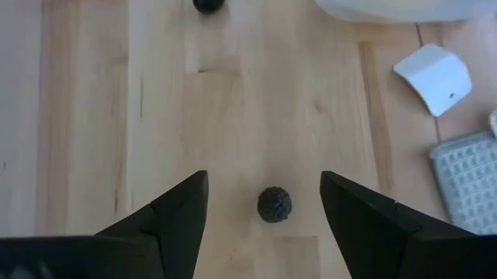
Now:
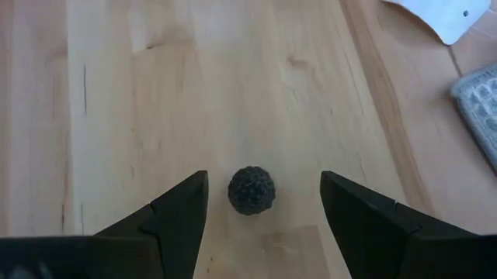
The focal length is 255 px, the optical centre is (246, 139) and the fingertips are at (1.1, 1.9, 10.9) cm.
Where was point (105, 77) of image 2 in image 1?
[159, 89]
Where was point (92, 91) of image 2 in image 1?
[148, 100]
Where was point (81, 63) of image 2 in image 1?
[139, 73]
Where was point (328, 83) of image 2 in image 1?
[341, 129]
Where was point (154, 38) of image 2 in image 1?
[205, 64]
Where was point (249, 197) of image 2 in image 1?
[274, 211]
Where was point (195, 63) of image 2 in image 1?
[238, 92]
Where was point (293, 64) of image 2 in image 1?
[317, 109]
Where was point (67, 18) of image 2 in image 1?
[129, 29]
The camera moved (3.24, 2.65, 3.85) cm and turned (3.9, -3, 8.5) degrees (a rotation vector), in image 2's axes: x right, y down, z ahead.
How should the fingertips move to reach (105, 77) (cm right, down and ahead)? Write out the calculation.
In image 1: (159, 89)
Lens distortion: small
Corrected for the turn = (159, 89) rotated by (-3.9, 3, -8.5) degrees = (169, 119)
Shift in x = 169 − 105 = 64 px
Pixels from centre = 169 − 246 = -77 px
Depth = (focal length × move right − pixels from centre × move ahead) / shift = (255 × 3.24 − (-77) × 3.85) / 64 = (826.2 − (-296.45)) / 64 = 1122.65 / 64 = 17.5 cm
Right of the camera = (x − centre x) × depth / focal length = (105 − 246) × 17.5 / 255 = -9.7 cm
Down from the camera = (y − centre y) × depth / focal length = (77 − 139) × 17.5 / 255 = -4.3 cm
Offset = (right, down, depth) − fingertips = (-9.7, -4.3, 17.5) − (1.1, 1.9, 10.9) = (-10.8, -6.2, 6.6) cm
Between the fingers? no
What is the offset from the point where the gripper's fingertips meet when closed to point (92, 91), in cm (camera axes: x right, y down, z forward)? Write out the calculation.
In image 1: (148, 100)
Lens distortion: small
Corrected for the turn = (148, 100) rotated by (-3.9, 3, -8.5) degrees = (160, 132)
Shift in x = 160 − 92 = 68 px
Pixels from centre = 160 − 246 = -86 px
Depth = (focal length × move right − pixels from centre × move ahead) / shift = (255 × 3.24 − (-86) × 3.85) / 68 = (826.2 − (-331.1)) / 68 = 1157.3 / 68 = 17.0 cm
Right of the camera = (x − centre x) × depth / focal length = (92 − 246) × 17.0 / 255 = -10.3 cm
Down from the camera = (y − centre y) × depth / focal length = (91 − 139) × 17.0 / 255 = -3.2 cm
Offset = (right, down, depth) − fingertips = (-10.3, -3.2, 17.0) − (1.1, 1.9, 10.9) = (-11.4, -5.1, 6.1) cm
Between the fingers? no
